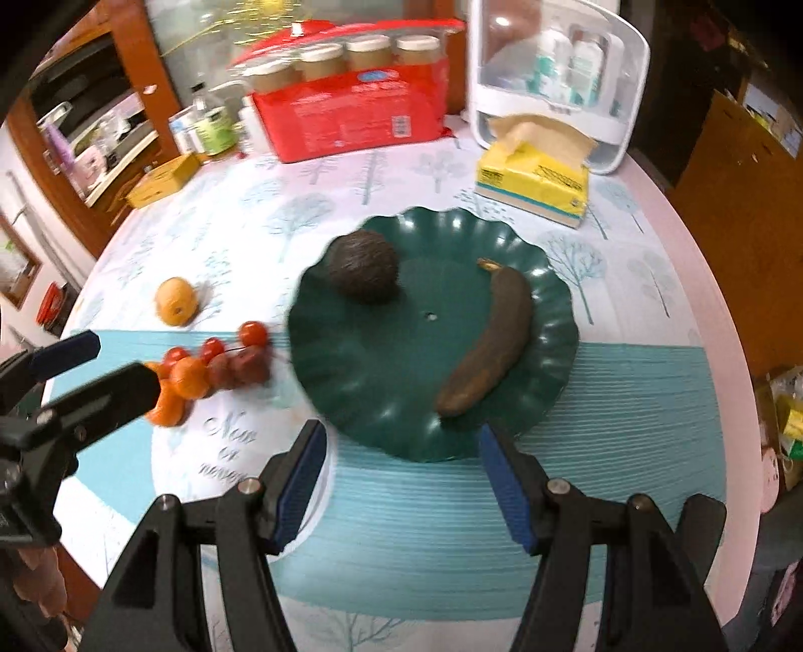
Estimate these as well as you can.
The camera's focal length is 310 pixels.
Input: With x set to the dark avocado's center column, would img[:, x:] contain the blackened banana's center?
Output: yes
Input: If the picture were mirrored vertically, on which side of the larger orange at column 176, row 300 would the dark avocado show up, left or right?
Output: right
Input: Should a person facing the camera turn right to look at the yellow tissue box at column 534, row 180?
Output: no
Input: In a mirrored copy of this image, which would be further right, the larger orange at column 176, row 300 or the blackened banana?
Output: the larger orange
